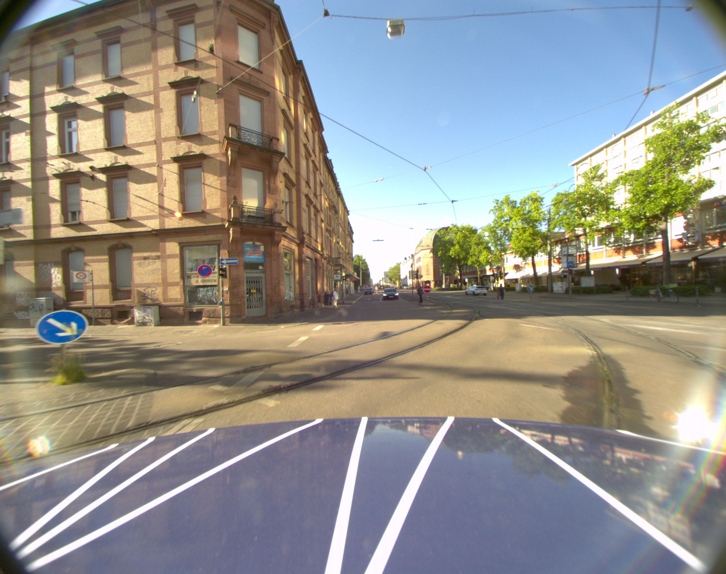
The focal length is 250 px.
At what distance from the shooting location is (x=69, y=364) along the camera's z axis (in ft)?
23.9

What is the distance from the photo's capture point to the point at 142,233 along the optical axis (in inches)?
527

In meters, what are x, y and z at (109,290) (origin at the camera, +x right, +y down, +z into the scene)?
(-13.92, 0.04, 13.90)

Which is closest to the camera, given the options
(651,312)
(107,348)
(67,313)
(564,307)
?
(107,348)

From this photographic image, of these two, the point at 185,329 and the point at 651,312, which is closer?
the point at 185,329

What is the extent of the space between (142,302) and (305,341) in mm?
10976

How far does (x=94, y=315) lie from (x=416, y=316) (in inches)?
833

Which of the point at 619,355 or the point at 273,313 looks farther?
the point at 273,313

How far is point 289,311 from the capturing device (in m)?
15.0

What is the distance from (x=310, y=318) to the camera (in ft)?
47.9

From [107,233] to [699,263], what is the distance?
4348 centimetres

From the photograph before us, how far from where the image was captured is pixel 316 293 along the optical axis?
20653 millimetres

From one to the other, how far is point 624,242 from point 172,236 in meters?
42.5

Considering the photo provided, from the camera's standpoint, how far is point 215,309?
12675 mm

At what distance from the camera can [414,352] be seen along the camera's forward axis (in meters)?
9.40

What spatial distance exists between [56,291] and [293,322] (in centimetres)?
1386

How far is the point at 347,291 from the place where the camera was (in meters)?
44.1

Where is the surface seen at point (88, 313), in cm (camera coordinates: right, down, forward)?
(-1518, 129, 1400)

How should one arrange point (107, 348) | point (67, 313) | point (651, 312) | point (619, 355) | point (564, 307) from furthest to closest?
1. point (564, 307)
2. point (651, 312)
3. point (67, 313)
4. point (107, 348)
5. point (619, 355)

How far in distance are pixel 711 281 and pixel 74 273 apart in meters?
55.3

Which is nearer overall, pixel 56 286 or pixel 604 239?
pixel 56 286

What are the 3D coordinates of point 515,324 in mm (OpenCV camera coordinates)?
(9212, 2082, 15564)

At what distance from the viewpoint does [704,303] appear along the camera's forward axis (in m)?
19.7
